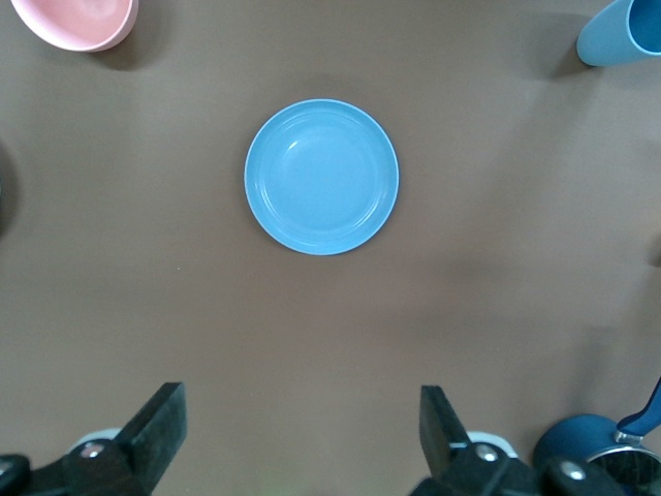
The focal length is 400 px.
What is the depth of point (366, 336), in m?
0.587
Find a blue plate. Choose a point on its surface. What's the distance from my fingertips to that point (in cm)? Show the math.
Where the fingertips would meet: pixel (306, 395), depth: about 16.4 cm
Blue plate: pixel (322, 173), depth: about 53.0 cm
Ahead = object depth - fingertip depth = 53.0 - 16.4 = 36.6 cm
Right of the fingertips: about -0.3 cm
Down from the fingertips: about -16.1 cm
Total distance = sqrt(ahead^2 + right^2 + down^2) = sqrt(36.6^2 + (-0.3)^2 + (-16.1)^2) = 40.0 cm
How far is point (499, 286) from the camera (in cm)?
57.4
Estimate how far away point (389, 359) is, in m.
0.596
